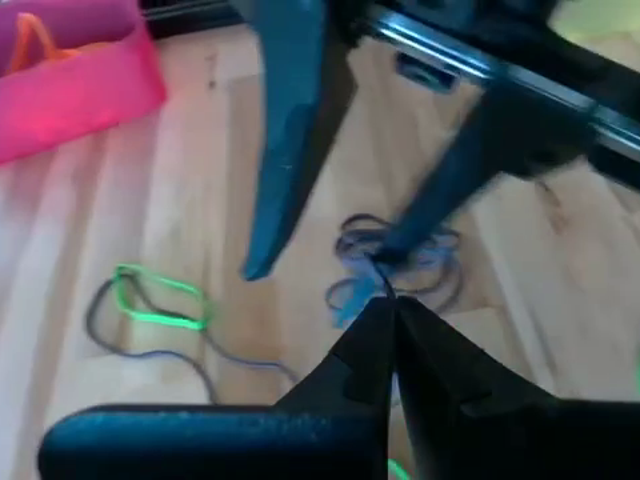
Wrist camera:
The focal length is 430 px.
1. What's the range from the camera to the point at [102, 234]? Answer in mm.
318 millimeters.
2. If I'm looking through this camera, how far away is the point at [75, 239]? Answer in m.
0.319 meters.
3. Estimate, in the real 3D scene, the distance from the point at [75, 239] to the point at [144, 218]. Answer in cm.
5.0 centimeters.
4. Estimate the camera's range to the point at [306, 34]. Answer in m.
0.101 meters.
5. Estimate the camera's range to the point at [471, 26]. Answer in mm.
105 millimeters.
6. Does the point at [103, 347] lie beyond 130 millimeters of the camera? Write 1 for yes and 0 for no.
1
